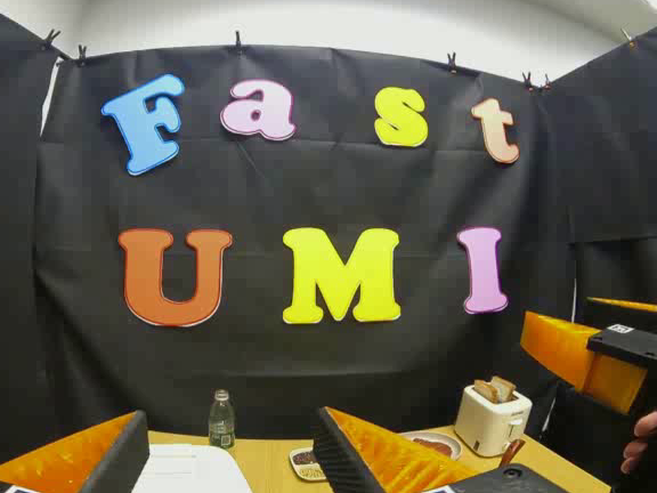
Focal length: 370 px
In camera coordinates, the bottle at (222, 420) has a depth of 66cm.
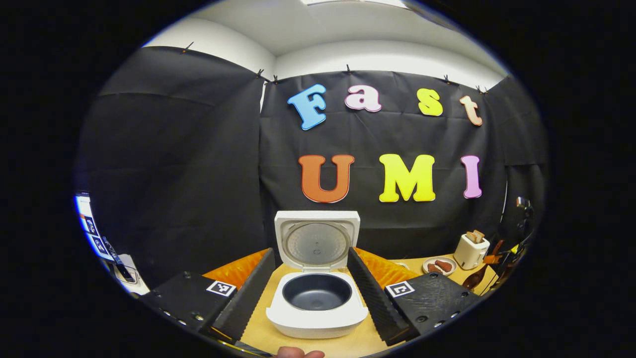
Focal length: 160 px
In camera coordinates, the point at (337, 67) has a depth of 88cm.
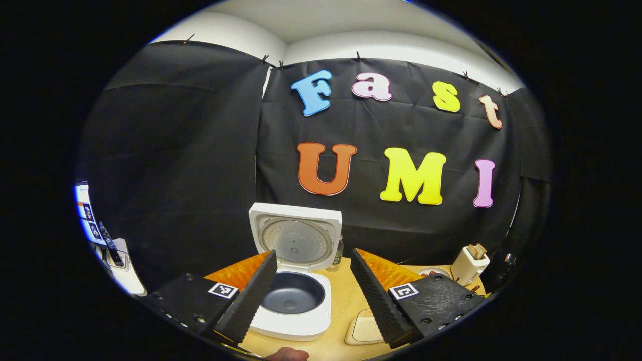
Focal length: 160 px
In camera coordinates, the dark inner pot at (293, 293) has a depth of 38cm.
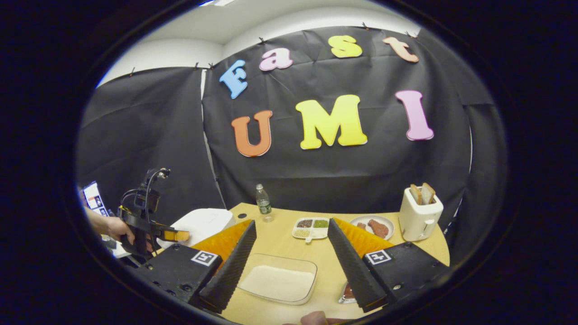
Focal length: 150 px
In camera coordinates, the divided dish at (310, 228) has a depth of 59cm.
